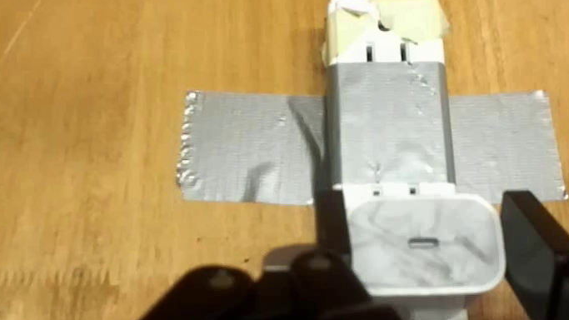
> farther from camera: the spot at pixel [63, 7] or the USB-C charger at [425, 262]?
the spot at pixel [63, 7]
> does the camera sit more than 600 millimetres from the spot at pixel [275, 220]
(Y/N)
N
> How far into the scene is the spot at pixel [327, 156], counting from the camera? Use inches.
about 9.1 inches
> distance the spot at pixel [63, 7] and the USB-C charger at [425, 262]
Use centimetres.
about 20.9 centimetres
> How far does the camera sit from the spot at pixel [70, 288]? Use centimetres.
about 23.9 centimetres
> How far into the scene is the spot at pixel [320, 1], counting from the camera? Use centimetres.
about 27.8 centimetres
